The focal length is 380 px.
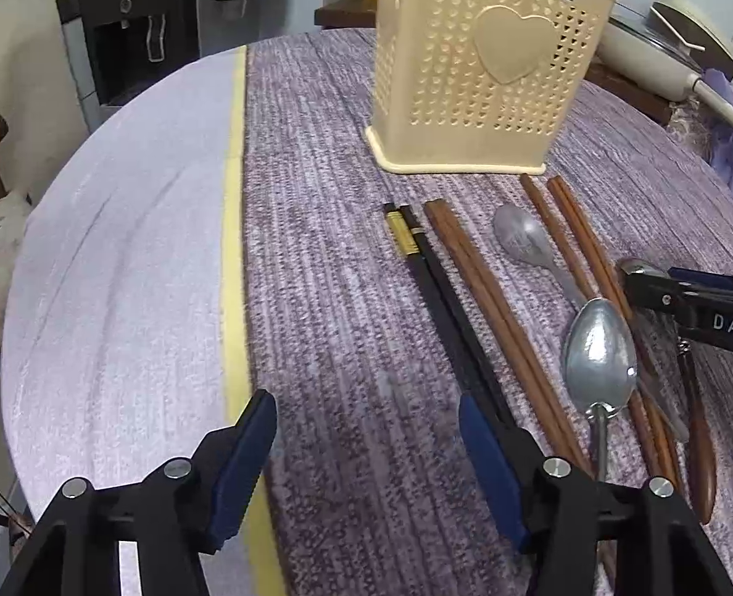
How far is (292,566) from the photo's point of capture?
0.10 meters

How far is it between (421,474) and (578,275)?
0.14 m

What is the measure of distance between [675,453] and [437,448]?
0.411 ft

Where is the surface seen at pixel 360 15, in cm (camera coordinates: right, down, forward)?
(-1.2, -56.3, 60.1)

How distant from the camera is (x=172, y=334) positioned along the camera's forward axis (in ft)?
0.49

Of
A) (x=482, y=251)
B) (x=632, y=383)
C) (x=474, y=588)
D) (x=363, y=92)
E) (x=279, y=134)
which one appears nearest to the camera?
(x=474, y=588)

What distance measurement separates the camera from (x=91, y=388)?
0.13m

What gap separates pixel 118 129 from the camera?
0.26 meters

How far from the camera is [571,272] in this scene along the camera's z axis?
19.3 cm

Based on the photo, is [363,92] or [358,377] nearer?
[358,377]

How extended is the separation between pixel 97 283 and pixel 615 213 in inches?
13.48

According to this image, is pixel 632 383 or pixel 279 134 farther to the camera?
pixel 279 134

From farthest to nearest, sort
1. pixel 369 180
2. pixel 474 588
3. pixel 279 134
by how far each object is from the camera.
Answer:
pixel 279 134, pixel 369 180, pixel 474 588

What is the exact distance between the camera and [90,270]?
16.5 cm

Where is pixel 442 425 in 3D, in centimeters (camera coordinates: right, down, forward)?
(2.9, 4.9, 13.7)

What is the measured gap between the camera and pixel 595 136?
1.048ft

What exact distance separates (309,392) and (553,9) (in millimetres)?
234

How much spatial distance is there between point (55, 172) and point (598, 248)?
970 millimetres

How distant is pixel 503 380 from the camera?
15.1cm

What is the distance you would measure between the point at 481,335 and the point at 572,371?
0.05 meters

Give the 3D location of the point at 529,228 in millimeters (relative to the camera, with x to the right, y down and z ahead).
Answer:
(90, -38, 194)

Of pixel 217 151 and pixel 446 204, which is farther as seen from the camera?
pixel 217 151

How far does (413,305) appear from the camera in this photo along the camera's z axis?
170 mm
